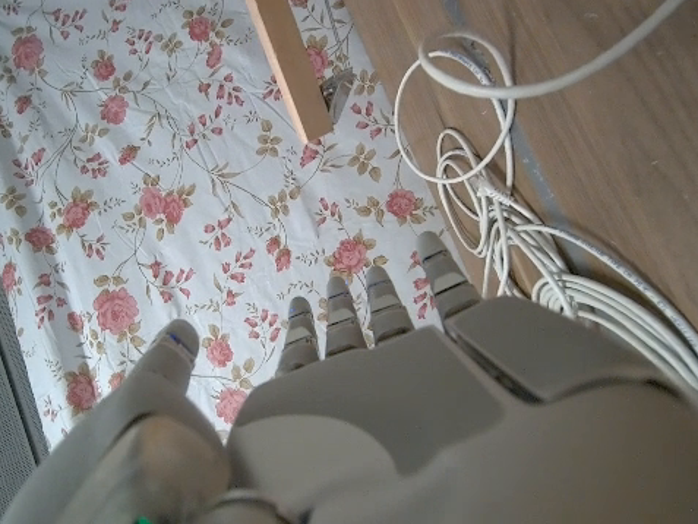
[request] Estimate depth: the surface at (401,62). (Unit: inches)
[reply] Its depth is about 18.5 inches.
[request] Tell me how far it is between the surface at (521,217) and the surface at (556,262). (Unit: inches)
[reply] It's about 1.9 inches.
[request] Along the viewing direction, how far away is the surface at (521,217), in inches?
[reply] I'd say 13.4 inches.
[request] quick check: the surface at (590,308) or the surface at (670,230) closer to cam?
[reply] The surface at (670,230) is closer.
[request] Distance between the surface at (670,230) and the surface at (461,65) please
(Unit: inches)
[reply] Looks like 8.4 inches.
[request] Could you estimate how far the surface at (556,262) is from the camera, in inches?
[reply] It's roughly 12.6 inches from the lens.
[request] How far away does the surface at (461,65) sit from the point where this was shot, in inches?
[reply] Roughly 13.5 inches from the viewpoint.
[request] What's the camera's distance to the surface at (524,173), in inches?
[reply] Maybe 12.7 inches.
